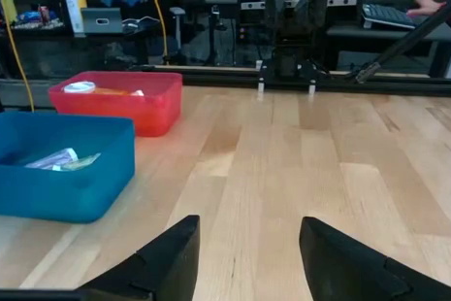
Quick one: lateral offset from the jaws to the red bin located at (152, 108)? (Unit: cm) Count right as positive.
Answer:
-11.5
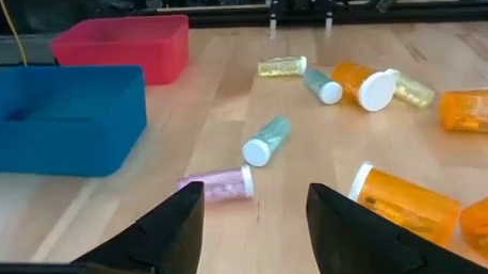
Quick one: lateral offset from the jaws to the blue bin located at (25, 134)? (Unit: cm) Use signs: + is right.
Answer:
-19.4
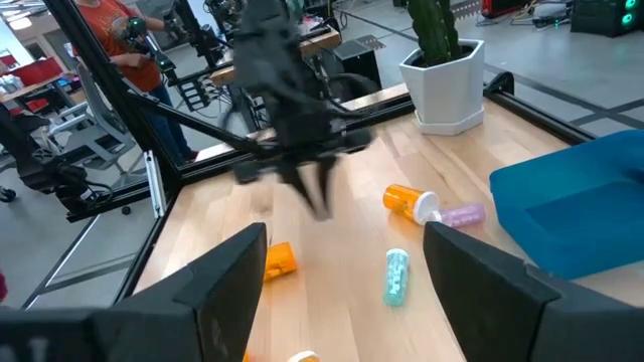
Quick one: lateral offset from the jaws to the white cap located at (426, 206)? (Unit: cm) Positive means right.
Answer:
12.9
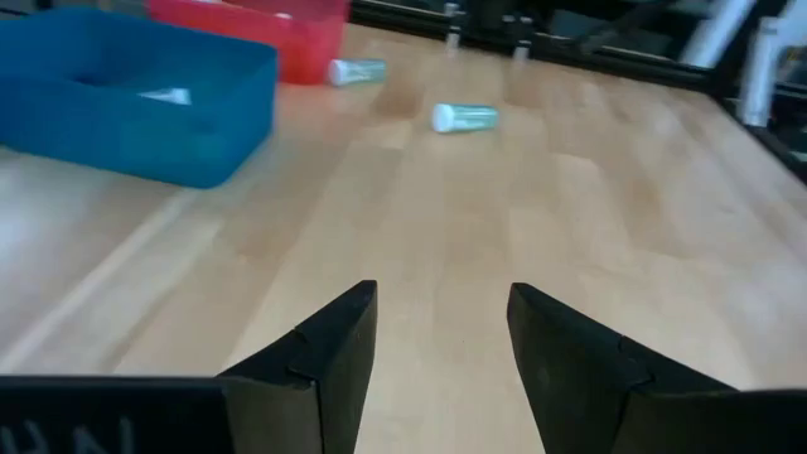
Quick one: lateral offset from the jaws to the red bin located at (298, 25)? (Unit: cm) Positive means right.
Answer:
-12.1
